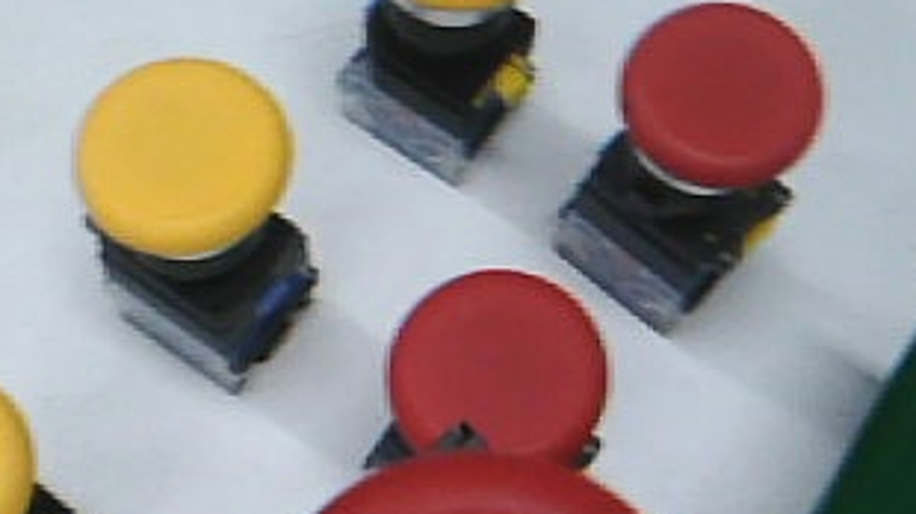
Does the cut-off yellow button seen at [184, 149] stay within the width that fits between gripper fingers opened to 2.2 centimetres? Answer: no
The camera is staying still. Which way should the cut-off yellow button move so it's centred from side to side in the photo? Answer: right
